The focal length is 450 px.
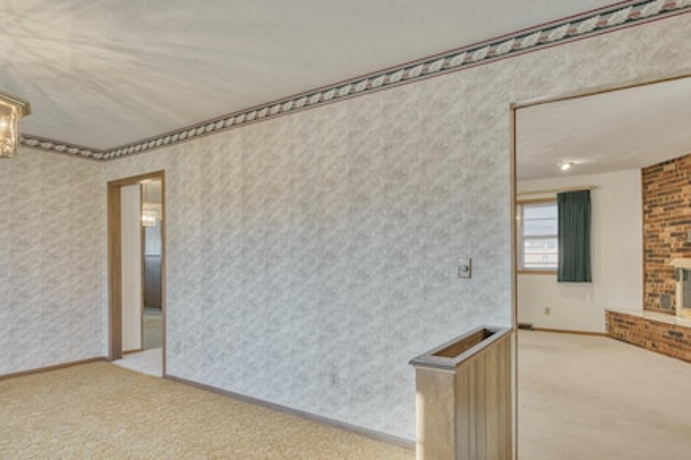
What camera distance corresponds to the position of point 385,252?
10.4 feet

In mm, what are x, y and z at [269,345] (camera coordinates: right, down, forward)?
(-651, 993, 3746)

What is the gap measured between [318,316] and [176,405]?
1502 mm

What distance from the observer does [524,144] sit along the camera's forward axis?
5.27 m

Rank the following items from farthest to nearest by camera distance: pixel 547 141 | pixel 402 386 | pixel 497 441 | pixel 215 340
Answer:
pixel 547 141
pixel 215 340
pixel 402 386
pixel 497 441

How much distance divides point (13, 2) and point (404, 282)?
2.72 meters

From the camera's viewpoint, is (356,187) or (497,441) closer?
(497,441)

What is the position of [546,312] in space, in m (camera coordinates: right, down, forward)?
(3.40, 1.41, 7.61)

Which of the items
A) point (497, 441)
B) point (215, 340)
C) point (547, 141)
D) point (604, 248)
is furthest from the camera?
point (604, 248)

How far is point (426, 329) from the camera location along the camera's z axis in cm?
297

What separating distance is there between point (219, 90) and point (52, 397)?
307 centimetres

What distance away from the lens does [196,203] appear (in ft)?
14.4

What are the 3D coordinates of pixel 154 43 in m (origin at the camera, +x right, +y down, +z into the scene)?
(-1.18, -1.14, 2.77)

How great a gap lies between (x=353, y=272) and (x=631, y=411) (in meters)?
2.60

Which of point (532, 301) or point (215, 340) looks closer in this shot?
point (215, 340)

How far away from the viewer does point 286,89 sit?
355 cm

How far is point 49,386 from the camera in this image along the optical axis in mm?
4180

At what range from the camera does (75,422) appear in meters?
3.27

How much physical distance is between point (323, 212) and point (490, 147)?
1.32 metres

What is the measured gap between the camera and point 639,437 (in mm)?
3150

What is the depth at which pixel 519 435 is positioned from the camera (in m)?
3.18

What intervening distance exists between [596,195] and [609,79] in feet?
17.6

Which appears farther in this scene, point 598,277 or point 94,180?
point 598,277
